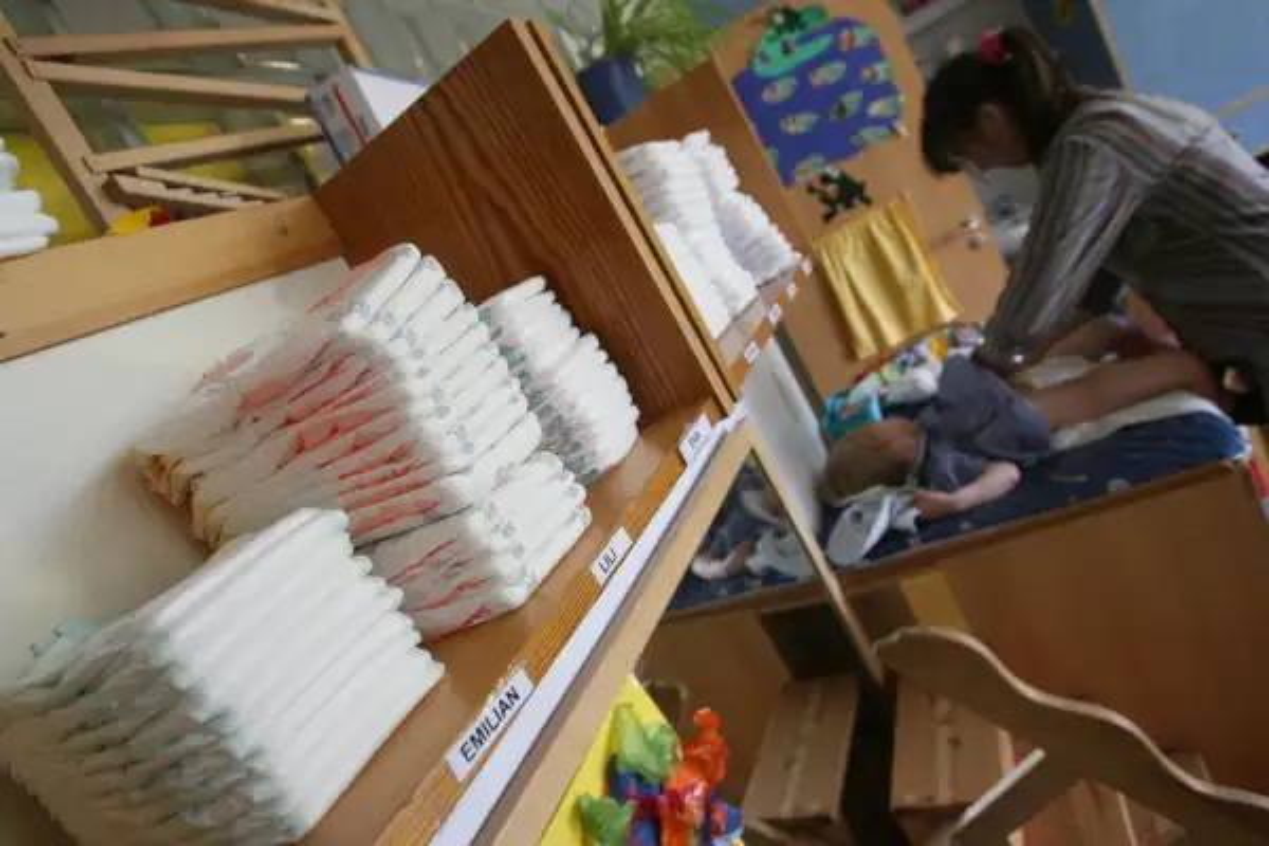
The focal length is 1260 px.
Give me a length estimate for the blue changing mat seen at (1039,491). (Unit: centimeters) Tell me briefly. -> 88 centimeters, roughly.
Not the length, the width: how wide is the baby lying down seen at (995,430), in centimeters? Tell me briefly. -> Approximately 23 centimeters.
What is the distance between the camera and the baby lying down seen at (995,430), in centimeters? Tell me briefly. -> 206 centimeters.
